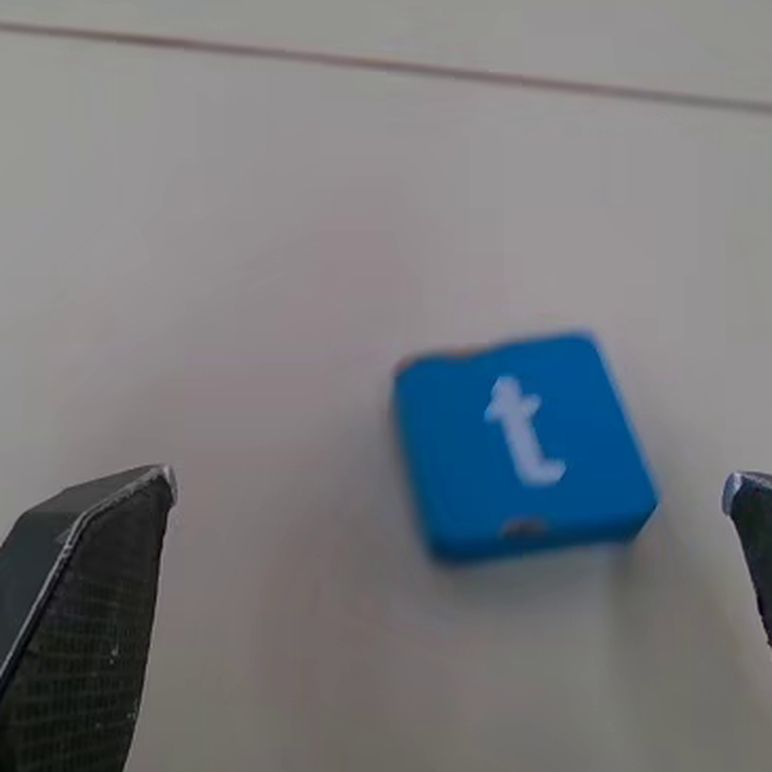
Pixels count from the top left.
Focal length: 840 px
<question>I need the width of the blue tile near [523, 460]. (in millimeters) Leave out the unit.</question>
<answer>29</answer>
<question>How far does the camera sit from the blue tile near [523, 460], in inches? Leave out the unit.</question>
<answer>4.1</answer>
